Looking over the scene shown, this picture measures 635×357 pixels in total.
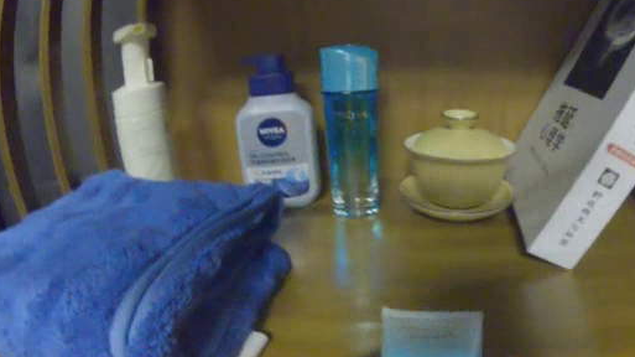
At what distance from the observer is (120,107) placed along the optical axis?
11.47 inches

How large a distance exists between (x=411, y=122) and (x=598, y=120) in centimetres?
18.5

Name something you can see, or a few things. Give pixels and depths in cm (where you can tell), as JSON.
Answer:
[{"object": "blue pump", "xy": [277, 138], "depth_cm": 31.5}, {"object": "tall clear blue bottle", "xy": [352, 125]}, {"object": "white pump bottle", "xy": [141, 108], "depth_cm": 29.3}, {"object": "wooden countertop", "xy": [628, 335], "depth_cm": 13.5}, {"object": "pale lidded cup", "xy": [457, 163], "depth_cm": 25.5}, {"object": "folded blue towel", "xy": [126, 285], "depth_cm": 13.4}]

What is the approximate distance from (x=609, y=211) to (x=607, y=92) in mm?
84

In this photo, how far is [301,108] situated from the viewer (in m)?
0.308

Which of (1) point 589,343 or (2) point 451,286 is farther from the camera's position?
(2) point 451,286

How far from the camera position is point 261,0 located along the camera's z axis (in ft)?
1.134

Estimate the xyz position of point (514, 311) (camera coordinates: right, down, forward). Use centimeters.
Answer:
(9.4, 7.6, 17.3)

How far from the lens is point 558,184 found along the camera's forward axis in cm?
20.7

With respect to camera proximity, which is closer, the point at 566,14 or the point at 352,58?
the point at 352,58

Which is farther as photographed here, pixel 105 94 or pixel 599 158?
pixel 105 94

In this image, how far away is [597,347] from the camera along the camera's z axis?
0.440 feet

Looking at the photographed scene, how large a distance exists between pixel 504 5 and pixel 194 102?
12.08 inches

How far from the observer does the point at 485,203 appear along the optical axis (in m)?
0.269

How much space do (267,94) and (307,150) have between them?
5.9 centimetres

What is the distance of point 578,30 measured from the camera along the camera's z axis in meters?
0.294

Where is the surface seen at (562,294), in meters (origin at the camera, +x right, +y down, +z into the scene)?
(0.127, 0.070, 0.178)

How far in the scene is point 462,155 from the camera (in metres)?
0.255
